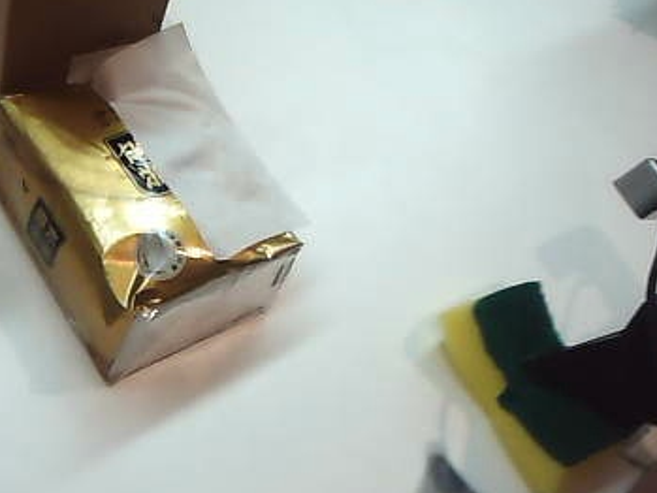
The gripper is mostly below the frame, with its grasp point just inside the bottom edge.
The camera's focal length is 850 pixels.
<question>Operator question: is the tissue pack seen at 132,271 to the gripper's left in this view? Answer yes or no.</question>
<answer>yes</answer>
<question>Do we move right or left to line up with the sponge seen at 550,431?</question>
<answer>right</answer>
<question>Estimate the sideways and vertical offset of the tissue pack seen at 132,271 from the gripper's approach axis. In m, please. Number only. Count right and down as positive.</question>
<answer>(-0.040, 0.146)</answer>
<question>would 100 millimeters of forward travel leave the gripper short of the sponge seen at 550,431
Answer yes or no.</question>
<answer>yes</answer>
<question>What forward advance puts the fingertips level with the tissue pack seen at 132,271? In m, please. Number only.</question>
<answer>0.228</answer>
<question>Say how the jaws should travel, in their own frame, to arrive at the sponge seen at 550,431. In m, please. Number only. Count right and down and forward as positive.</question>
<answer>(0.165, 0.264, 0.251)</answer>
